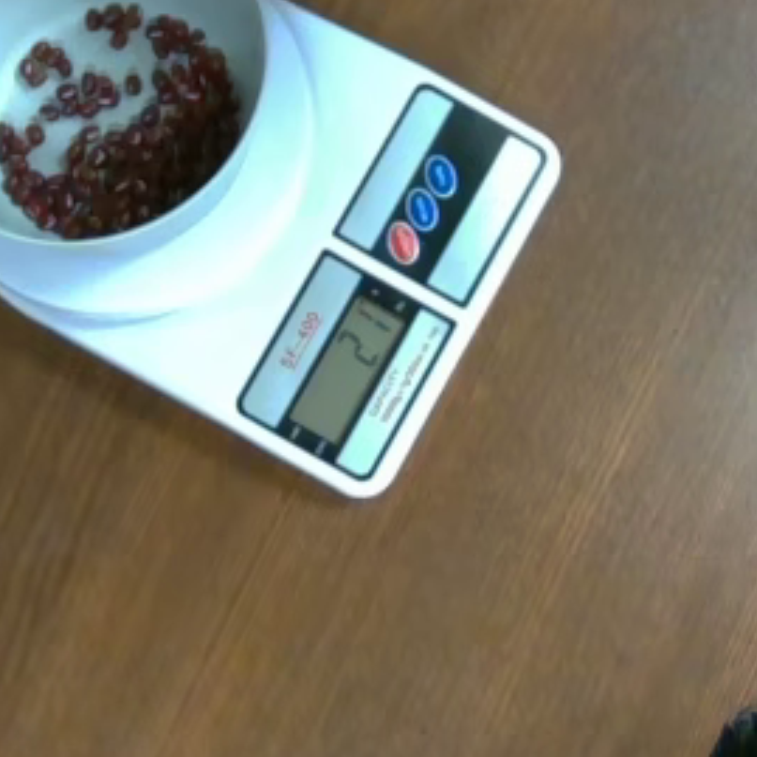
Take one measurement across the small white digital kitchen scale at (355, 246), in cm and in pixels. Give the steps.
Real size ≈ 15.3 cm
Edges: (164, 393), (364, 41)
Size in pixels = √((364 - 164)² + (393 - 41)²) = 405 px
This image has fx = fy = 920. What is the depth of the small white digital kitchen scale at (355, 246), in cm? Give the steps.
Depth = focal length × real size / size in pixels = 920 × 15.3 / 405 = 34.8 cm
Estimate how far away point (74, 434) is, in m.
0.36
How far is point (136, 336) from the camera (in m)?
0.33
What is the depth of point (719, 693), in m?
0.33
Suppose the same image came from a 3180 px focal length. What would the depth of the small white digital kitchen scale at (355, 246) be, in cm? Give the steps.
Depth = focal length × real size / size in pixels = 3180 × 15.3 / 405 = 120.1 cm
